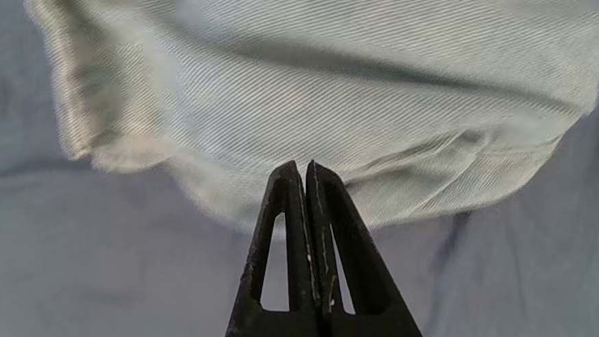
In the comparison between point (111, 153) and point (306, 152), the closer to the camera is point (306, 152).
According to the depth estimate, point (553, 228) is 26.3 cm from the camera.
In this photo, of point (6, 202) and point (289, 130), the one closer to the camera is point (289, 130).
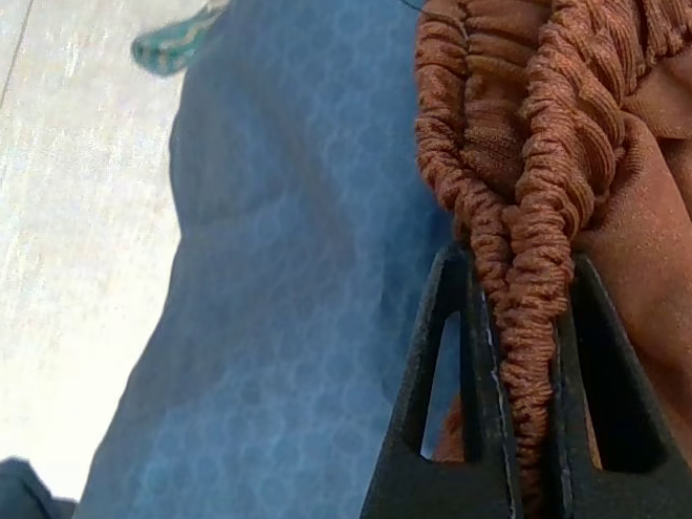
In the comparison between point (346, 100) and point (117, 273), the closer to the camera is point (346, 100).
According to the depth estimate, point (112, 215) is 74.9 cm from the camera.
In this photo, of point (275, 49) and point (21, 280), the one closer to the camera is point (275, 49).
